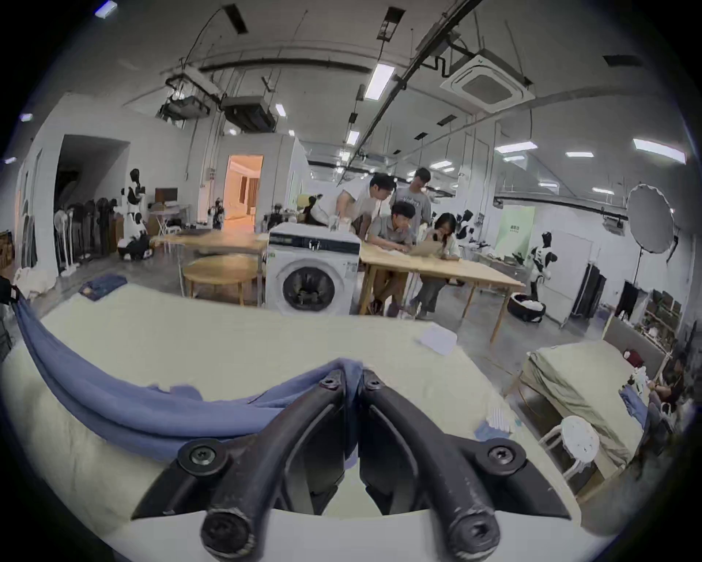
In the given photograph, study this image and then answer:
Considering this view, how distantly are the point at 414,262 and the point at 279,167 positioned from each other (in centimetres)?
534.4

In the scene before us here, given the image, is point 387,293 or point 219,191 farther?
point 219,191

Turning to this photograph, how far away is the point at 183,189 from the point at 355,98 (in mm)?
6040

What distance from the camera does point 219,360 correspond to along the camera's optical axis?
0.499 m

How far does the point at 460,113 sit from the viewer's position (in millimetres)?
4639

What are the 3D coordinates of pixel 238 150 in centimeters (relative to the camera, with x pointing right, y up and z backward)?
(-324.0, 376.1, -467.8)

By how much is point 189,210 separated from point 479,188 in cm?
834.1

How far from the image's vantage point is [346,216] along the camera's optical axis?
5.478ft

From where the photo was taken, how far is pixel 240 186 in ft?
17.329

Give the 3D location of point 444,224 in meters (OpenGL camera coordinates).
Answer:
(0.952, 0.575, -1.927)

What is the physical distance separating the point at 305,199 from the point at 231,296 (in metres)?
5.717

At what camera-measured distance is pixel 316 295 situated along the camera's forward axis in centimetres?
138.8

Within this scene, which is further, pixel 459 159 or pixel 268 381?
pixel 459 159

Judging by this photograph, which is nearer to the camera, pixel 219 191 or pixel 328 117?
pixel 219 191

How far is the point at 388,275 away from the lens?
217.5 centimetres

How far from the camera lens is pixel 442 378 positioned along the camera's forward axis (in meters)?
0.587

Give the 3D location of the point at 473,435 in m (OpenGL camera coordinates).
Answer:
(0.318, -0.401, -0.380)

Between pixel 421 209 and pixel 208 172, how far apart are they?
5.720 meters

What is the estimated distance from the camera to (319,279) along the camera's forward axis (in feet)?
4.408

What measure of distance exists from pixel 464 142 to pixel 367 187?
20.124 ft

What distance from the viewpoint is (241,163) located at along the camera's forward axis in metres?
5.031

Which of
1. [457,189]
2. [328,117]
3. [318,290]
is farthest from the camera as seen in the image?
[328,117]

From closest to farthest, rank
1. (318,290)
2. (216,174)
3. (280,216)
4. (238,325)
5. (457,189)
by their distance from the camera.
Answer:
(238,325), (318,290), (280,216), (216,174), (457,189)
